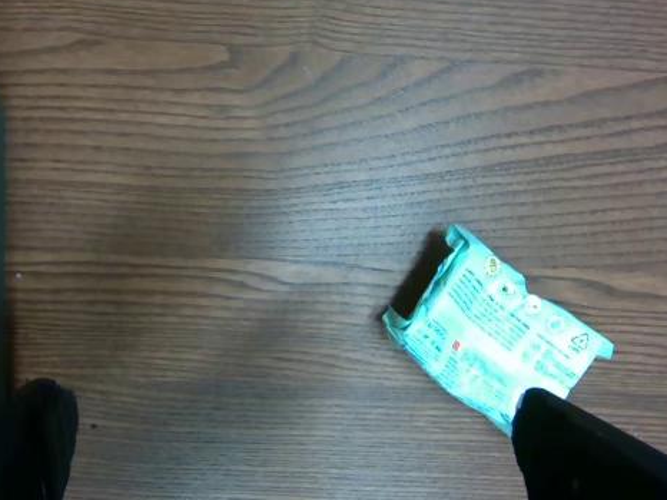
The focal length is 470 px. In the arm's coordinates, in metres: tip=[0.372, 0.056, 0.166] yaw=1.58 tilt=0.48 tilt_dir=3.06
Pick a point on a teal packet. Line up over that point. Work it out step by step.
Teal packet: pixel (491, 337)
Where the gripper would land: (274, 310)
Offset right in the picture: about 0.118 m
Offset up in the picture: about -0.012 m
Picture right, in the arm's axes = (cos(yaw), sin(yaw)) = (cos(1.58), sin(1.58)) = (-0.009, 1.000)
Picture up, in the arm's axes = (-sin(yaw), cos(yaw)) = (-1.000, -0.009)
Move = offset right * picture right + offset up * picture up = 0.118 * (-0.009, 1.000) + (-0.012) * (-1.000, -0.009) = (0.011, 0.118) m
New position = tip + move = (0.372, 0.056) + (0.011, 0.118) = (0.383, 0.174) m
Distance to move = sqrt(0.011^2 + 0.118^2) = 0.119 m
Lined up before the move (within 0.02 m)? 0.119 >= 0.02, so no
